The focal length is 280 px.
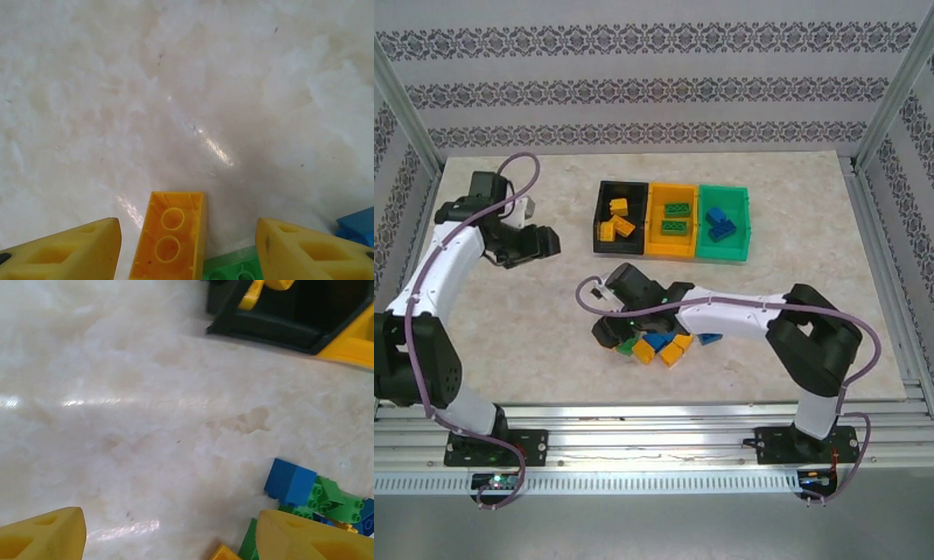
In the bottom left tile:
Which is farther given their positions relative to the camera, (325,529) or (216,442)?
(216,442)

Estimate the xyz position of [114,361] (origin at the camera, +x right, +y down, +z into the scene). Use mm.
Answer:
(-59, -48, 225)

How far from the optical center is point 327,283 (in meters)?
0.27

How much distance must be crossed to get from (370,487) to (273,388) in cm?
22.9

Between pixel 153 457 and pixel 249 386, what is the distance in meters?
0.12

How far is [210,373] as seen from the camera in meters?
0.27

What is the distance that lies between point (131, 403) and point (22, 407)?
83 mm

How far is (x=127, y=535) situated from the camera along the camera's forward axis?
9.84 inches

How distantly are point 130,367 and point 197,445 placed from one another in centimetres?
9.7

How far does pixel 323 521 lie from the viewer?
32.3 cm

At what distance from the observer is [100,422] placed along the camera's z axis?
226mm

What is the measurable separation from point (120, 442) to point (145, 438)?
0.02 m

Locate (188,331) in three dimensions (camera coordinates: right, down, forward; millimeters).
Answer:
(1, -79, 250)

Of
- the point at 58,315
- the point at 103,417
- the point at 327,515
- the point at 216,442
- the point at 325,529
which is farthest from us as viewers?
the point at 327,515

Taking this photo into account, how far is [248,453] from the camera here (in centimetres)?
29.9

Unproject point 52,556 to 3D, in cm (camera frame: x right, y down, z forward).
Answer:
(-3.4, 3.4, 6.8)

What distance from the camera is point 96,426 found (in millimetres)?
226

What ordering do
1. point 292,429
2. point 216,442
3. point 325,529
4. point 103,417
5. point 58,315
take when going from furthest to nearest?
point 292,429 > point 216,442 > point 103,417 > point 58,315 > point 325,529

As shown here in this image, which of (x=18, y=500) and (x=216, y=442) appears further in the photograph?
(x=216, y=442)

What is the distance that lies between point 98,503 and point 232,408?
155 millimetres

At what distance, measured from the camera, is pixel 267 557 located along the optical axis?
0.285 feet

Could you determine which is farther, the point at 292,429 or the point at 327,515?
the point at 327,515

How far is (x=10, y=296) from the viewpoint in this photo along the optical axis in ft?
0.61
